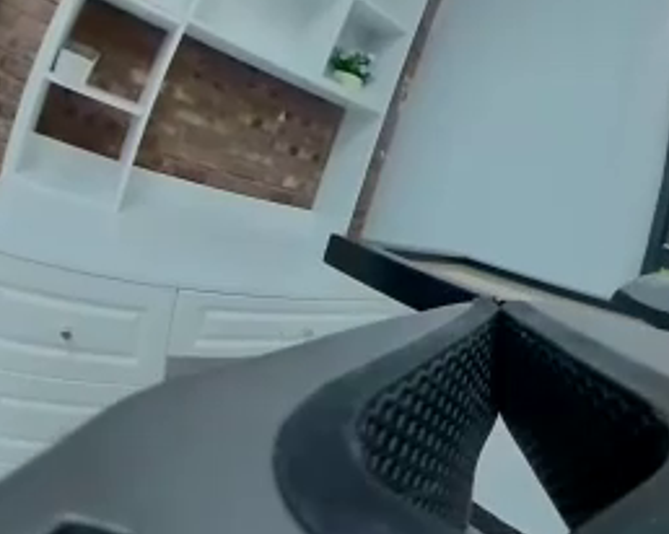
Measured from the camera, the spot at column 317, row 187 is 172.6 cm away.
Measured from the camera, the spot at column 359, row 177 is 145.1 cm away.
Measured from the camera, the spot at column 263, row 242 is 130.0 cm away.
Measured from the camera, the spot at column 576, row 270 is 109.4 cm away.
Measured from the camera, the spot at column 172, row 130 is 135.9 cm away.
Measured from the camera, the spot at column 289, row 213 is 160.9 cm away.
